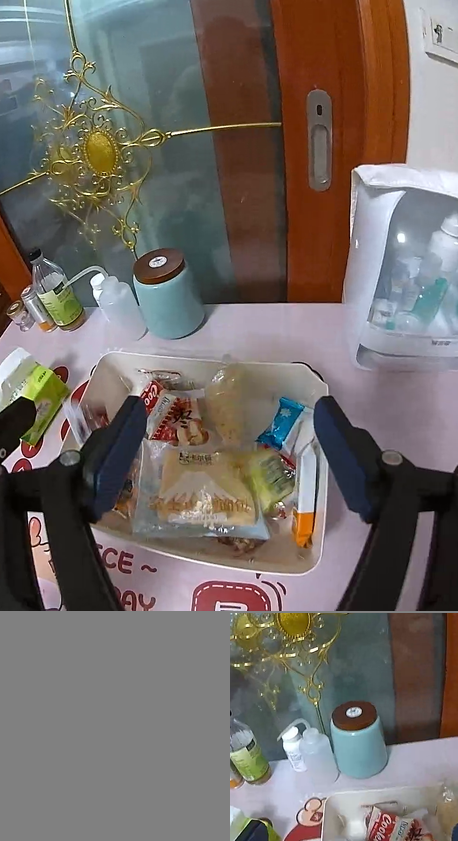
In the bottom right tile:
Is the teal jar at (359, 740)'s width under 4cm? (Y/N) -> N
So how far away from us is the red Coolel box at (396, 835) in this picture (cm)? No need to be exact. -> Estimated at 33cm.
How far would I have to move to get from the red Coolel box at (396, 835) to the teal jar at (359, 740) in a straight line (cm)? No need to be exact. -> Roughly 19cm.
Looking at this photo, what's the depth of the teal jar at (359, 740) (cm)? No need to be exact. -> Looks like 43cm.
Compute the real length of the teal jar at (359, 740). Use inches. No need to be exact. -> It's about 6in long.
